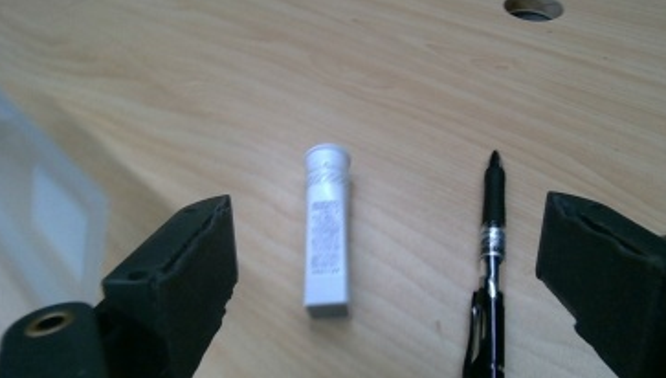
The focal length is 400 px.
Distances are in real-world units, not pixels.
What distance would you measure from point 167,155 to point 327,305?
0.16 metres

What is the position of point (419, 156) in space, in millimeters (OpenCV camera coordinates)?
(53, -19, 240)

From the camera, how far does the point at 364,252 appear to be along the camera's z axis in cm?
20.4

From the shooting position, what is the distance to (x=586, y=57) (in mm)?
284

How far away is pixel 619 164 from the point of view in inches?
8.67

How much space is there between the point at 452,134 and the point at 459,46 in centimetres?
10.0

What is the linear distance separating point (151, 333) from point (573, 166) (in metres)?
0.23

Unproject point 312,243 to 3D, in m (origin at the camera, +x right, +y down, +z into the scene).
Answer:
(-0.009, 0.025, 0.186)

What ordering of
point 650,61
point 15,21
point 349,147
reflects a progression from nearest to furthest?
point 349,147, point 650,61, point 15,21

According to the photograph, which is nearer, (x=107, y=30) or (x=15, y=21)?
(x=107, y=30)

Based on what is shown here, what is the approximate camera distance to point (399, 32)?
329 mm

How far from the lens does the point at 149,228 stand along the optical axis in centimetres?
22.8

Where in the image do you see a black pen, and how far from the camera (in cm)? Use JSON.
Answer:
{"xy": [488, 277], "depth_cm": 18.1}

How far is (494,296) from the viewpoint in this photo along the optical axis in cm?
17.6

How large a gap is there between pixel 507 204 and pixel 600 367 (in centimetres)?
8.6

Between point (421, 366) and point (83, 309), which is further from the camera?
point (421, 366)

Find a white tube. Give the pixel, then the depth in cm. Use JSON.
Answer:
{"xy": [327, 233], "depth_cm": 18.8}

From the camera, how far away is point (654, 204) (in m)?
0.20

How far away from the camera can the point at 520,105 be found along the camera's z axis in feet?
0.85
